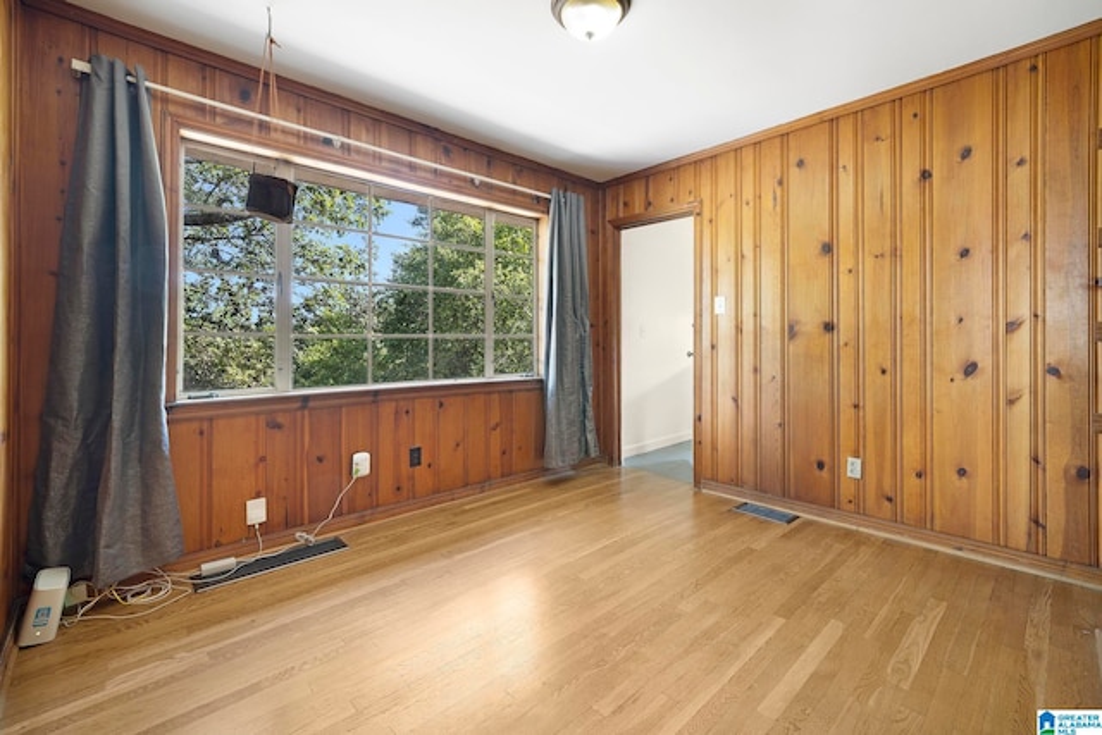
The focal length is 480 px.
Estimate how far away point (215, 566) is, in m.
2.238
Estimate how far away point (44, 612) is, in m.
1.726
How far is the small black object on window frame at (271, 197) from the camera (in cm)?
207.4
